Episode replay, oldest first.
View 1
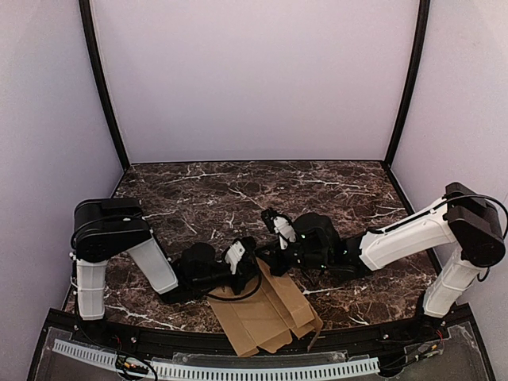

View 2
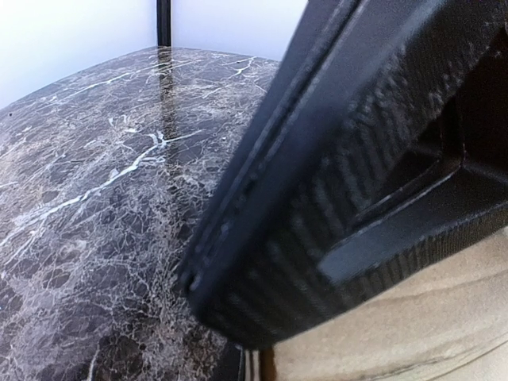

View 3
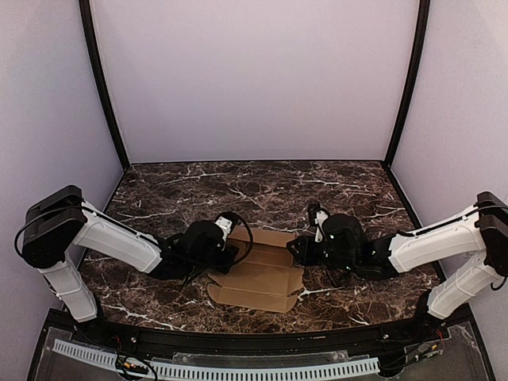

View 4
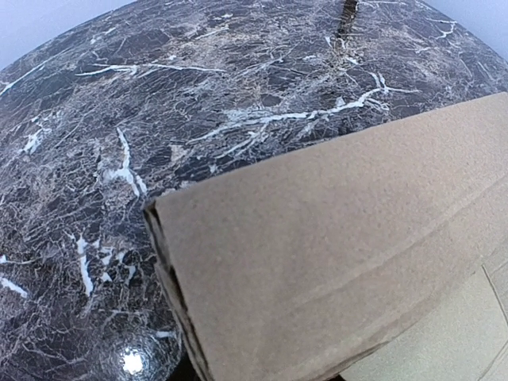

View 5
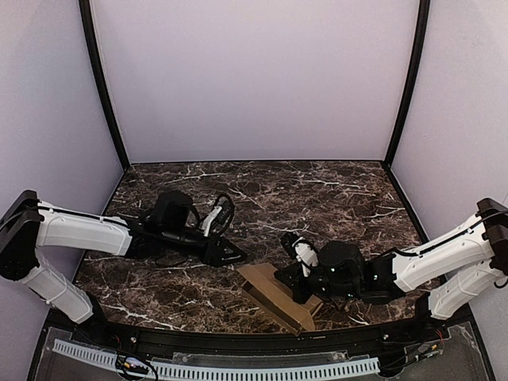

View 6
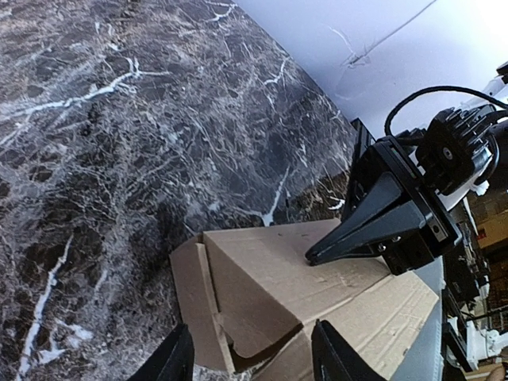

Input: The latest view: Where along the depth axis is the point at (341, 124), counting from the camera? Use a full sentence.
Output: The point at (341, 124) appears at a camera distance of 55.3 centimetres.
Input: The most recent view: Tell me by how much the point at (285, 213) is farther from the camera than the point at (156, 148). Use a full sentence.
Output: The additional distance from the camera to the point at (285, 213), beyond the point at (156, 148), is 7.6 centimetres.
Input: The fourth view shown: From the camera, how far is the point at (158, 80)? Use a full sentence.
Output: The estimated depth of the point at (158, 80) from the camera is 22.5 centimetres.
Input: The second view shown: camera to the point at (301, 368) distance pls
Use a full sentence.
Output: The distance from the camera to the point at (301, 368) is 11.1 centimetres.
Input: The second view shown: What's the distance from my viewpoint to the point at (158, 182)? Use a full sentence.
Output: In camera coordinates, the point at (158, 182) has a depth of 20.4 centimetres.
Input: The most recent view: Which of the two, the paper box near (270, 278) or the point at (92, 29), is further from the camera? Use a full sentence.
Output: Of the paper box near (270, 278) and the point at (92, 29), the more distant from the viewpoint is the point at (92, 29).
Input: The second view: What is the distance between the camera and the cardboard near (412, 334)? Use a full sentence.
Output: The cardboard near (412, 334) has a depth from the camera of 12.2 centimetres.
